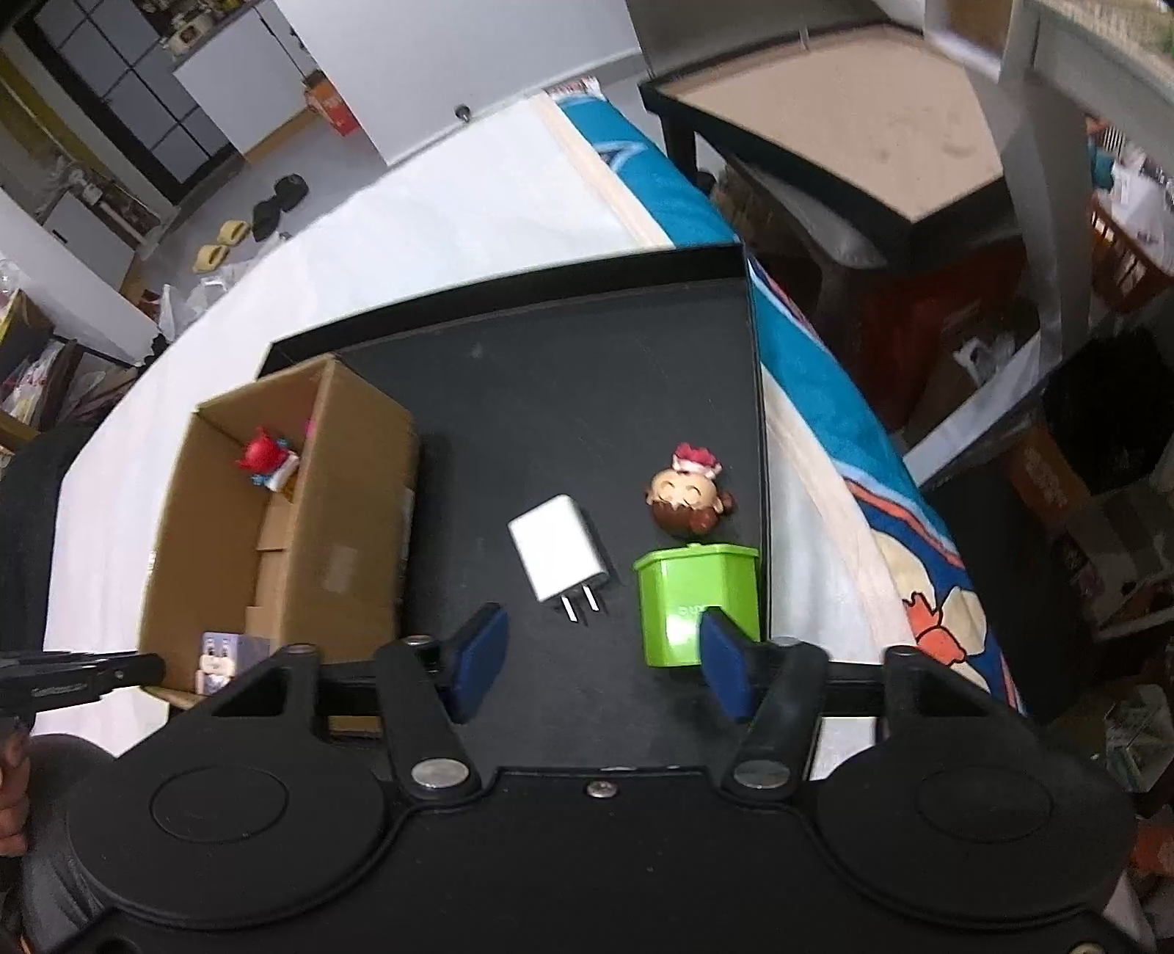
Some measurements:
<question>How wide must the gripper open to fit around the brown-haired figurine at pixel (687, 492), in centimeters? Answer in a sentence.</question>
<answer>The physical width of the brown-haired figurine at pixel (687, 492) comes out to 4.4 cm.</answer>
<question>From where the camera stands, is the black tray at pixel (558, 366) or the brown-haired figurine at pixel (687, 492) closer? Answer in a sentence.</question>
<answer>Between the black tray at pixel (558, 366) and the brown-haired figurine at pixel (687, 492), the one that comes first in depth is the brown-haired figurine.</answer>
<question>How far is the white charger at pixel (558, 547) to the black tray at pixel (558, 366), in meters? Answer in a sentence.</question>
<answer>The direct distance between the white charger at pixel (558, 547) and the black tray at pixel (558, 366) works out to 0.126 m.</answer>
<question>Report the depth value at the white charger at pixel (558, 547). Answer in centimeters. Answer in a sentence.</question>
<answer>The estimated depth of the white charger at pixel (558, 547) from the camera is 27.7 cm.</answer>
